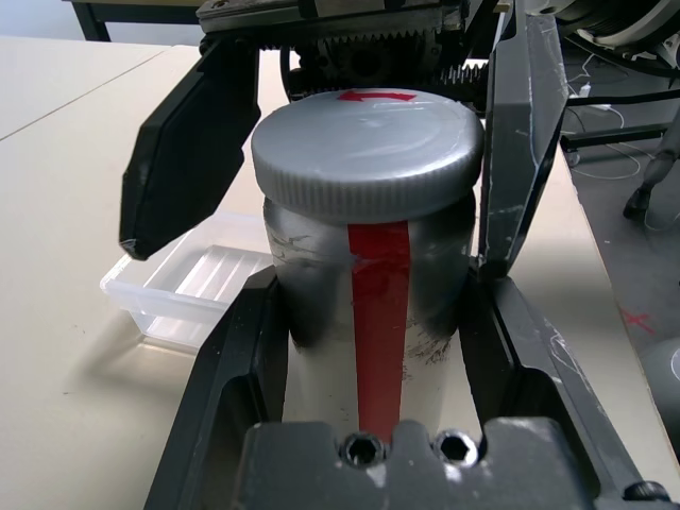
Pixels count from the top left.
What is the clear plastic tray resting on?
the table

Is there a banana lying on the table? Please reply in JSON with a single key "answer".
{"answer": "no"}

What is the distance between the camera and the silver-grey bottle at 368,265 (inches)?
About 3.4 inches.

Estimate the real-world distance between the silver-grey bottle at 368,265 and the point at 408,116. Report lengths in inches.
About 1.5 inches.

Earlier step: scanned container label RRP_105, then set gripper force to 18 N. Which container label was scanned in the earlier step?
RRP_105

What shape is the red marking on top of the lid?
an arrow

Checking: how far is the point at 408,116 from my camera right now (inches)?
About 3.8 inches.

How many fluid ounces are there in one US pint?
16 fluid ounces

